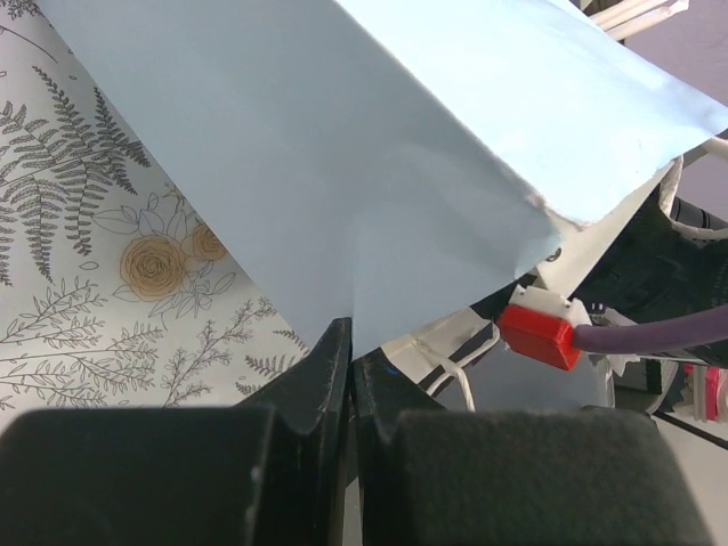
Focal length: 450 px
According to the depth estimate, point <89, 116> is 24.6 centimetres from the camera.
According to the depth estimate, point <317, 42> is 10.6 centimetres from the camera.
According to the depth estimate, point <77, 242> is 24.4 centimetres from the camera.
